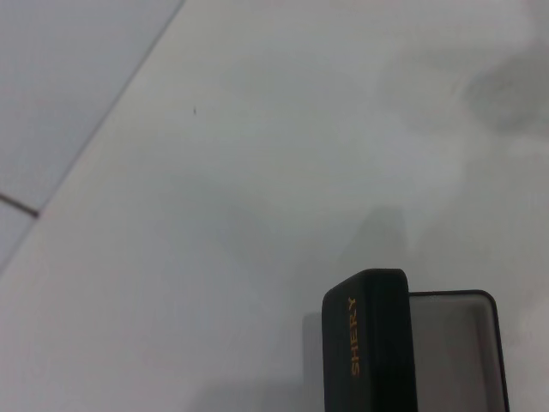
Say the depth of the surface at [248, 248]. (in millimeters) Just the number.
346

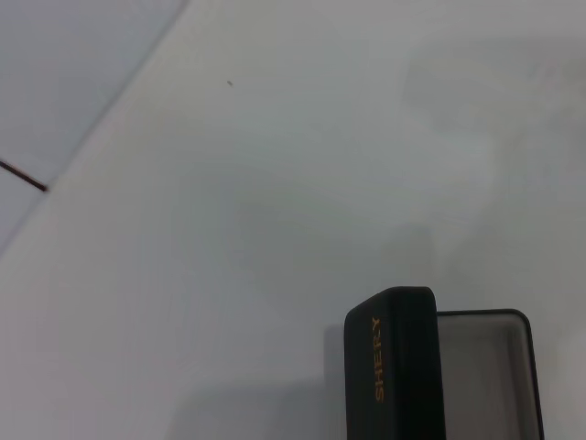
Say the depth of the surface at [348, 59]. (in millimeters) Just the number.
356

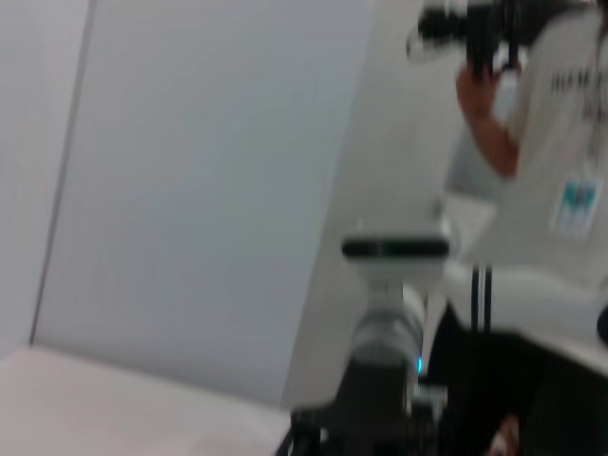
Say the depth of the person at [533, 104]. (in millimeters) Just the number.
1053

